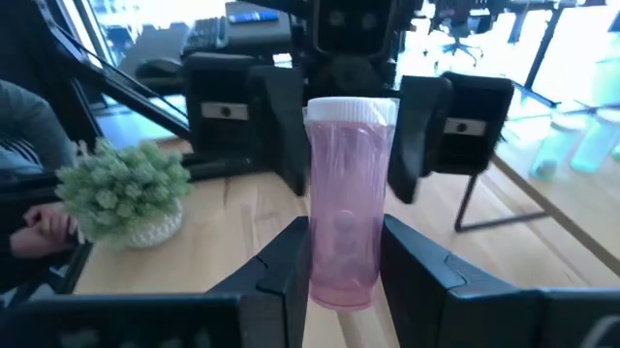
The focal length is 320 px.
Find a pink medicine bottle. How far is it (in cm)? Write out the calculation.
Pixel: (346, 209)
Edge pixels: (350, 99), (350, 309)
Size in the image = 309 - 99 = 210 px
Physical size ≈ 6.4 cm
Distance = focal length · physical size / size in the image = 320 · 6.4 / 210 = 9.8 cm
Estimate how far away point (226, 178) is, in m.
0.572
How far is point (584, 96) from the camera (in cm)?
271.7
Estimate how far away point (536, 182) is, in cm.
31.7
